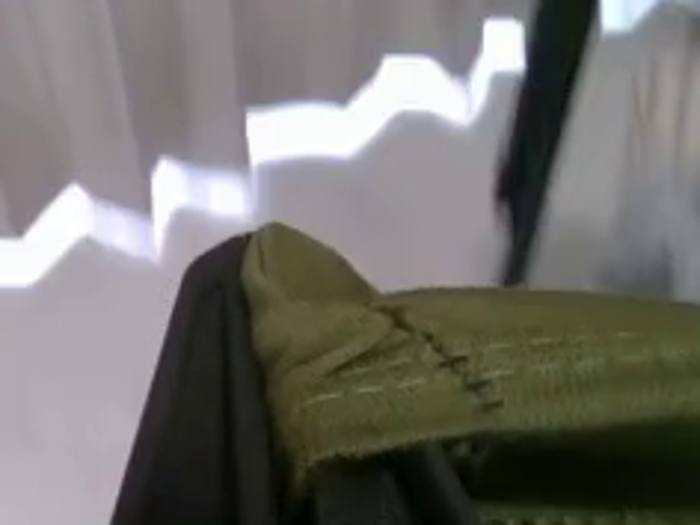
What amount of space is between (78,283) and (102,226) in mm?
102

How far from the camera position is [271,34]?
140.3 centimetres

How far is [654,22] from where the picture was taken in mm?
1884

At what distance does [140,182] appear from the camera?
1.404 metres

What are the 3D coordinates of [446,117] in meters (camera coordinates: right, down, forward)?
(0.156, -0.245, 1.677)

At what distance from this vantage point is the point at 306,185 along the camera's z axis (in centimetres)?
154.3

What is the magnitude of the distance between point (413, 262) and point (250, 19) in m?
0.423

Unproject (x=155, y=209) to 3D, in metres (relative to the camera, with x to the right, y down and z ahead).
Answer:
(-0.298, -0.082, 1.441)

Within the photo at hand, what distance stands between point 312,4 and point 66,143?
413 millimetres

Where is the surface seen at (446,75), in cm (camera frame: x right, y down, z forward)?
(15.5, -31.4, 167.0)

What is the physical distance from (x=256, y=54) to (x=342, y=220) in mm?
284

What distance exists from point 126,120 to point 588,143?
2.483 ft

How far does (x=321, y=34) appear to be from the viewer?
146.0 cm

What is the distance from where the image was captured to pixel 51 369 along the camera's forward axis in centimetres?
126.7

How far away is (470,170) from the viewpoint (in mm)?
1580

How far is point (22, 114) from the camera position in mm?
1233

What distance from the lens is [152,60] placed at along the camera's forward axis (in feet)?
4.234

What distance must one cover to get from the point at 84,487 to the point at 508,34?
104.9 centimetres
